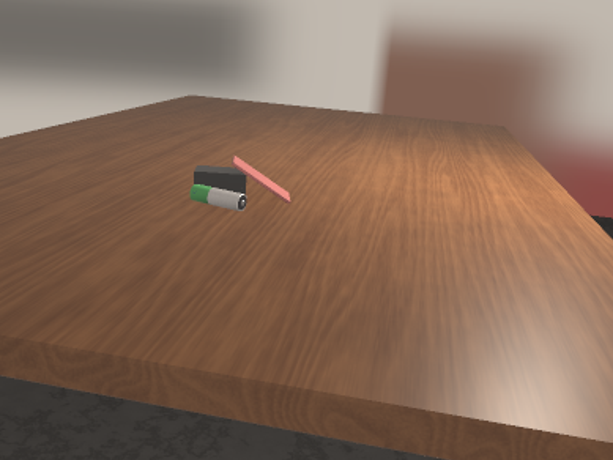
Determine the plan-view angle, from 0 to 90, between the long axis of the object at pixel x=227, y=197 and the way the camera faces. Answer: 64 deg.
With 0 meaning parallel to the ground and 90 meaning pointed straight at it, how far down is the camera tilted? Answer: 16 deg.
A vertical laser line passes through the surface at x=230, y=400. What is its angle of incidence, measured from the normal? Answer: 90 deg.
